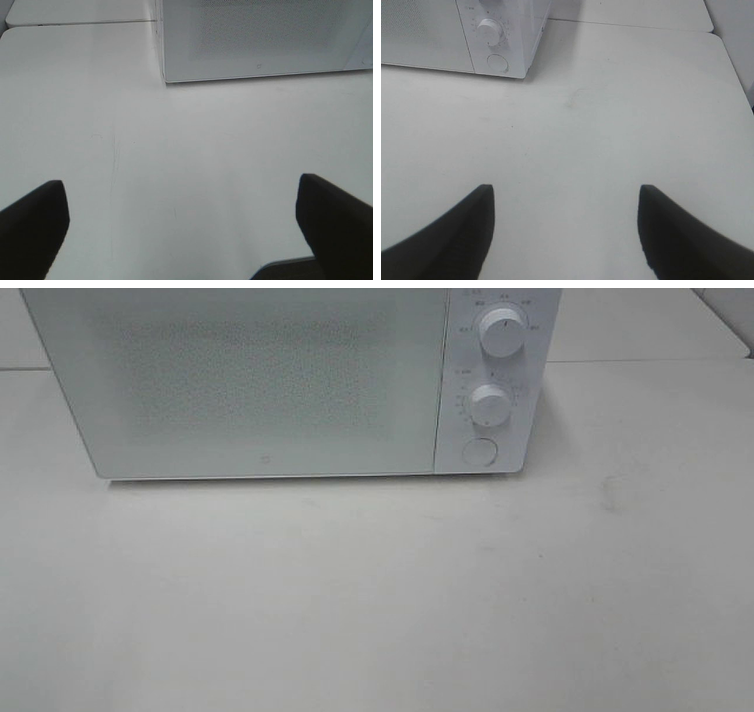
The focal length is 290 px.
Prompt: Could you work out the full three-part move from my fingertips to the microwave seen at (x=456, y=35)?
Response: Left 17.1 cm / up 4.4 cm / forward 39.9 cm.

